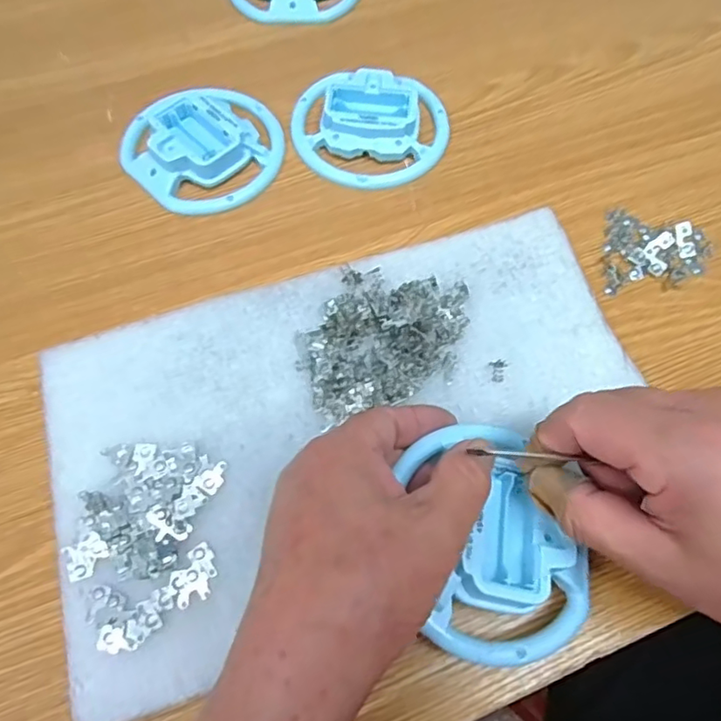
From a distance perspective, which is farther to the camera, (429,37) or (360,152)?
(429,37)

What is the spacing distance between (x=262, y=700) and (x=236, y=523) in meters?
0.109

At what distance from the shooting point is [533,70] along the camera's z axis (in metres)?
0.425

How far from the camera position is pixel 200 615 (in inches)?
10.22

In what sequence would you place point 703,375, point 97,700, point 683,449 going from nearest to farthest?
point 683,449
point 97,700
point 703,375

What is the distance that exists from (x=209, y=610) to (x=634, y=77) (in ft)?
1.476

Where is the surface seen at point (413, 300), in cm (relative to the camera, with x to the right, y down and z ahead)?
(2.9, -3.3, 31.7)

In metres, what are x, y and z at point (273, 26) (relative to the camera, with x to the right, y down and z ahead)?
(-0.066, -0.252, 0.433)

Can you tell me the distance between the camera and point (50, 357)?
31.0 cm

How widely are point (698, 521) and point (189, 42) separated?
445 millimetres

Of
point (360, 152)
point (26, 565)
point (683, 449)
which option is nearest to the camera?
point (683, 449)

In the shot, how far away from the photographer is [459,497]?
0.218 meters

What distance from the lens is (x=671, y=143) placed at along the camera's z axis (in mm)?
397

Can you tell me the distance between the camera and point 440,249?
343mm

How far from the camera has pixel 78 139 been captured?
15.37 inches

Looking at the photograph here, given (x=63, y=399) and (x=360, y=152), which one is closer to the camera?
(x=63, y=399)

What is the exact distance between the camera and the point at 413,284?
322 millimetres

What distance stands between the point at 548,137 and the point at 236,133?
210mm

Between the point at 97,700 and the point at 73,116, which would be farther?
the point at 73,116

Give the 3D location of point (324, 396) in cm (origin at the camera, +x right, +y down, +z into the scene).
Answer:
(-1.9, 1.9, 29.7)

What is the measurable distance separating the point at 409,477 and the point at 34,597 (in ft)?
0.616

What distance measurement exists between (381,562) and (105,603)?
14.8 cm

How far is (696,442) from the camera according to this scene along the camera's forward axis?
191mm
